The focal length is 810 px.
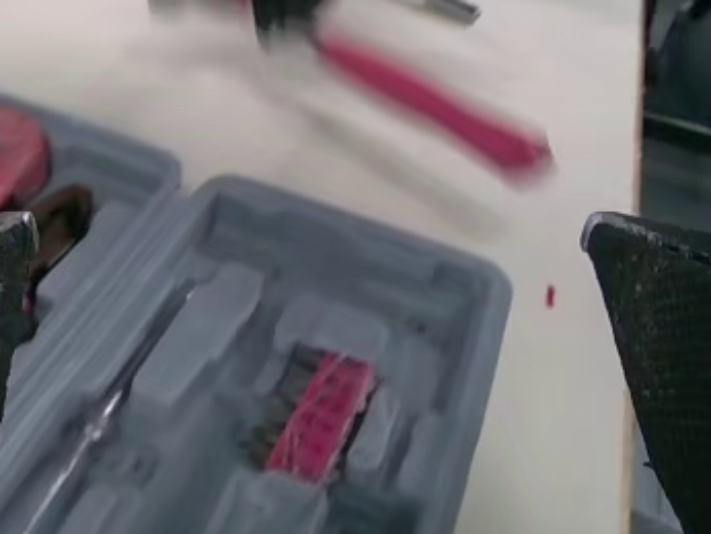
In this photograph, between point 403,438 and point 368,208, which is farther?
point 368,208

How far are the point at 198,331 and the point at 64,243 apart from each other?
59 mm

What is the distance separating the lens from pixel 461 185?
14.25 inches

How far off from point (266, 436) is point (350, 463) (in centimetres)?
2.5

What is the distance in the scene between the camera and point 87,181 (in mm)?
302

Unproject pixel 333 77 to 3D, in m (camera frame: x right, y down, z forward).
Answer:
(-0.011, -0.095, 0.401)

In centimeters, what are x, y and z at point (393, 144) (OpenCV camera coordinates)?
(1.7, -5.6, 37.3)

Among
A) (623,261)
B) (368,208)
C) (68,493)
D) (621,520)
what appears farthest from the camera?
(368,208)

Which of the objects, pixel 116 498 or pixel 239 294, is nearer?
pixel 116 498

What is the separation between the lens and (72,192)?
283 mm

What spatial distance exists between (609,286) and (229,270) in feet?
0.624

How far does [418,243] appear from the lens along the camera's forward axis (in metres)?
0.301

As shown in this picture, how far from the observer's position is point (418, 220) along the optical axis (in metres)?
0.340

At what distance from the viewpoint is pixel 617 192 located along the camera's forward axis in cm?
38.3

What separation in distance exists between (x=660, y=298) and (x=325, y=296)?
0.195 m

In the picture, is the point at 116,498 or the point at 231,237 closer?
the point at 116,498

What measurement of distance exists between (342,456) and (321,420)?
0.038ft

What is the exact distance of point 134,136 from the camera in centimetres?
34.0

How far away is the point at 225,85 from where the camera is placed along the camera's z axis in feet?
1.244

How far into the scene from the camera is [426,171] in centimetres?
36.4

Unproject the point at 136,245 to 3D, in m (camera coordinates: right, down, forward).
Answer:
(-0.075, -0.007, 0.273)

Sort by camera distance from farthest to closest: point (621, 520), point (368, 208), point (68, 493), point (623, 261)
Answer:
point (368, 208) → point (621, 520) → point (68, 493) → point (623, 261)

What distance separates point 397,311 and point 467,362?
0.100 ft
